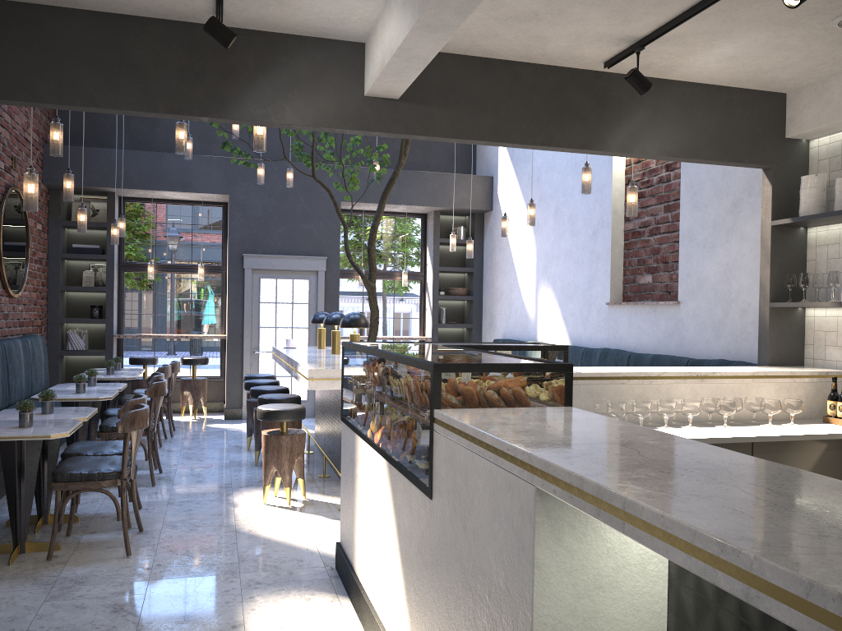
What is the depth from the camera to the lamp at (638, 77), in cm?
407.7
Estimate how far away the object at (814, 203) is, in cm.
473.7
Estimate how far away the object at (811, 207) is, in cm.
473.8
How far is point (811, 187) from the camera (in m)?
4.69
